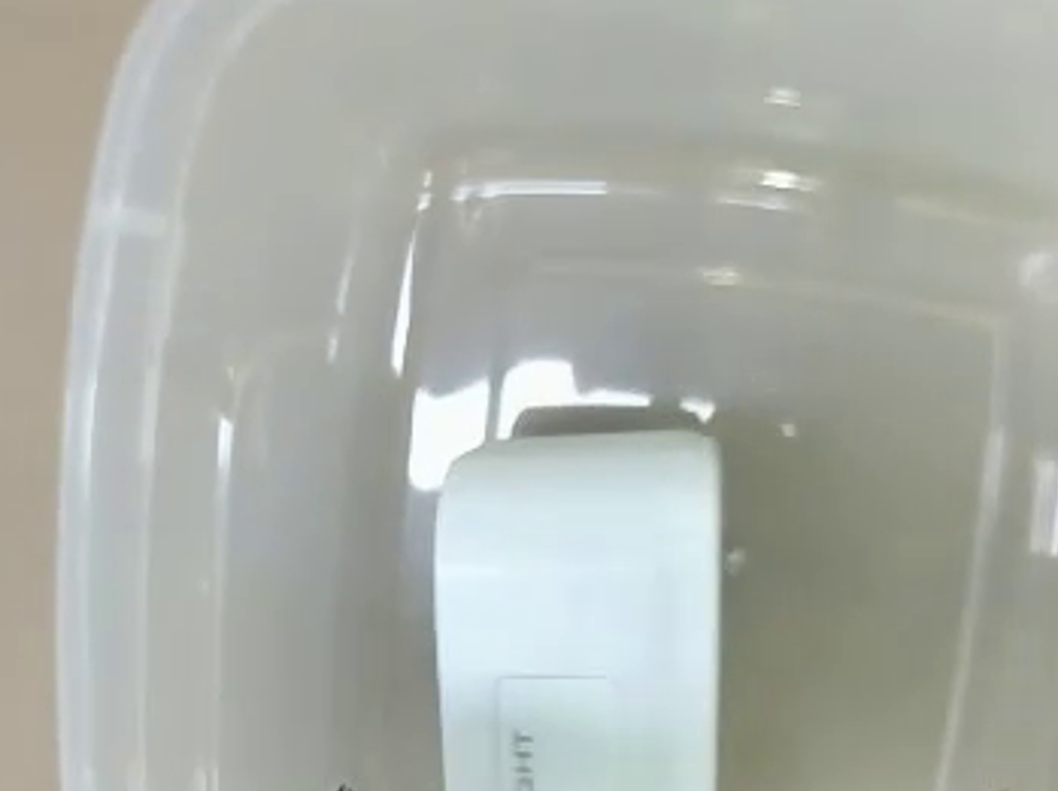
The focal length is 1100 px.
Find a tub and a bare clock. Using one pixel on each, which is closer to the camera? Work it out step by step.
Tub: at (168, 246), depth: about 15.0 cm
Bare clock: at (580, 762), depth: about 18.3 cm
Depths: 15.0 < 18.3
Closer to the camera: tub
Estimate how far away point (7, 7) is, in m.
0.238
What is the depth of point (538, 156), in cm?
23.2
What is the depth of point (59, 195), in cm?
24.5
